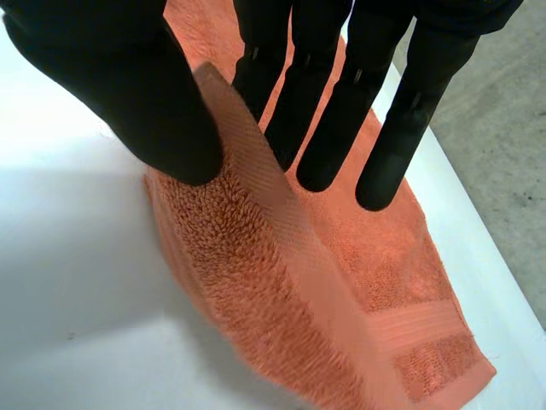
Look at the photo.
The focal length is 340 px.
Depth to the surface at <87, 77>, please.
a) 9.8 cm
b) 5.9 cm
b

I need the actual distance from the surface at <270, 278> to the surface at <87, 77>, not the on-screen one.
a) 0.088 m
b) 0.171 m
a

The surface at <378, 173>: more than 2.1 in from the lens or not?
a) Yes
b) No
a

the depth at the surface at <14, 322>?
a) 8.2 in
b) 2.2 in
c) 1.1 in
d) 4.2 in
d

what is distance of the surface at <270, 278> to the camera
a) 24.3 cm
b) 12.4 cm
b

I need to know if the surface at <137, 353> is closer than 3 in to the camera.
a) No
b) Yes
a

